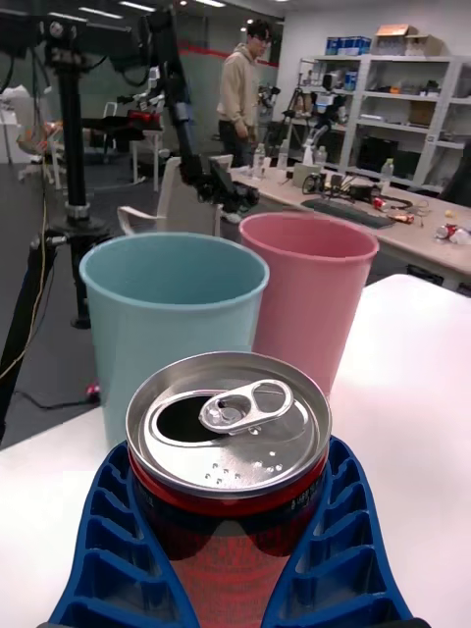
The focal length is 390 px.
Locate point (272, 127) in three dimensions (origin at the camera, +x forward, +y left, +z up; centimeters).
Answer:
(722.9, -73.0, 356.3)

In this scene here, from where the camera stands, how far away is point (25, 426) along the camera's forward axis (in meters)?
1.492

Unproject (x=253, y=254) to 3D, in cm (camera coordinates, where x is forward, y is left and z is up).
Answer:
(37.8, -2.0, 6.0)

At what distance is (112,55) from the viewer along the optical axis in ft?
1.853

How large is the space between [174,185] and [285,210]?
569mm

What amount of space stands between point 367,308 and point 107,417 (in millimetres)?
583

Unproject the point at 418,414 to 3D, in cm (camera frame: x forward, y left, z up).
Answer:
(52.7, -25.4, -13.5)

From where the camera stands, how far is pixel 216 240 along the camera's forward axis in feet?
1.331

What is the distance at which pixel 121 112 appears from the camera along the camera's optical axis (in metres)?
5.720

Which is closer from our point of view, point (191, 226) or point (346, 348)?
point (346, 348)

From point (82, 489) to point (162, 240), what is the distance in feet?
0.875

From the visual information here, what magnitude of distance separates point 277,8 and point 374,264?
623.5 cm

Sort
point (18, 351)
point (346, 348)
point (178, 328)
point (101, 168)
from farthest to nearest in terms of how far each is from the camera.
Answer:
point (101, 168) > point (18, 351) > point (346, 348) > point (178, 328)

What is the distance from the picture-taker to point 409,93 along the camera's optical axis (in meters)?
6.002

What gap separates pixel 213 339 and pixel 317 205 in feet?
5.586

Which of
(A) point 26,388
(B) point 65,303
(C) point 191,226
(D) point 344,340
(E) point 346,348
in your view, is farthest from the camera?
(B) point 65,303

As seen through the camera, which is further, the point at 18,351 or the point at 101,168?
the point at 101,168

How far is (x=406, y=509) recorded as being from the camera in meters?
0.397

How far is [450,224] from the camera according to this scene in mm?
1858

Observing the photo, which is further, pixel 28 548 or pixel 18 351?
pixel 18 351

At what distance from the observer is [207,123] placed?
7184 millimetres

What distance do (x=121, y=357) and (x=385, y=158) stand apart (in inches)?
289.86

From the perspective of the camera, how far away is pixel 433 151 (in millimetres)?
6015
